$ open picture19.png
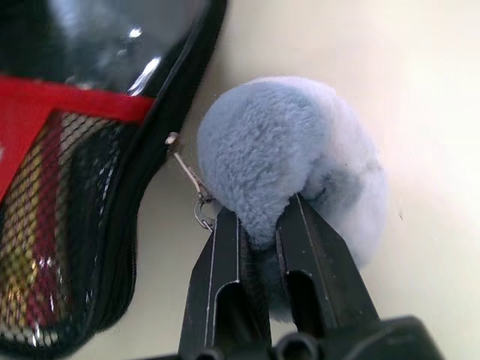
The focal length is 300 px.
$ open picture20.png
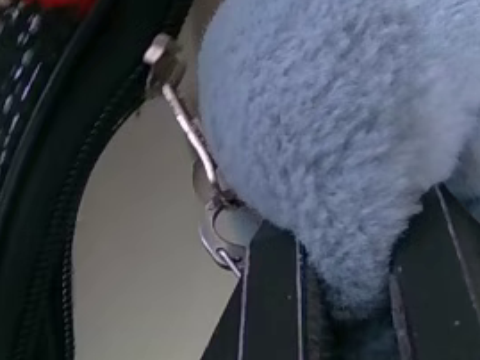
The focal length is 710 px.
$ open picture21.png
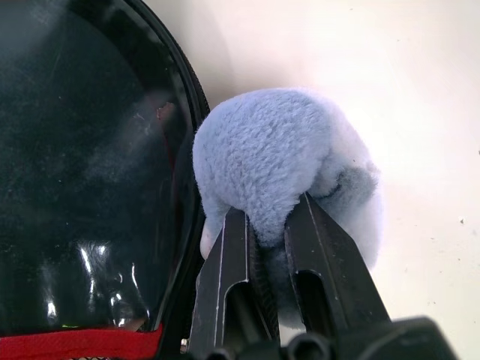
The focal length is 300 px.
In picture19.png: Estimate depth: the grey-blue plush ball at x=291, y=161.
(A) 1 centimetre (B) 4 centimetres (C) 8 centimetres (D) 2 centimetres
C
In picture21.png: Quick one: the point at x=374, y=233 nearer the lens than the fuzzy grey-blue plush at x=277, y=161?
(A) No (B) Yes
A
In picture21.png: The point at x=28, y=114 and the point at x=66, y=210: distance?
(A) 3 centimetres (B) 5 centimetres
B
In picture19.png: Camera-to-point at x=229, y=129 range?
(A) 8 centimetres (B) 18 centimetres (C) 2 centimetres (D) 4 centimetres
A
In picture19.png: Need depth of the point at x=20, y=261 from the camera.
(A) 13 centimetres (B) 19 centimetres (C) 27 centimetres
A
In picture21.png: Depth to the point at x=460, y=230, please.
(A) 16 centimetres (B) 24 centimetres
A
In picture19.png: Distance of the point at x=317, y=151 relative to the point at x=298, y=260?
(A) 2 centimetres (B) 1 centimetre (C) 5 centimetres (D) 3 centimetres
D
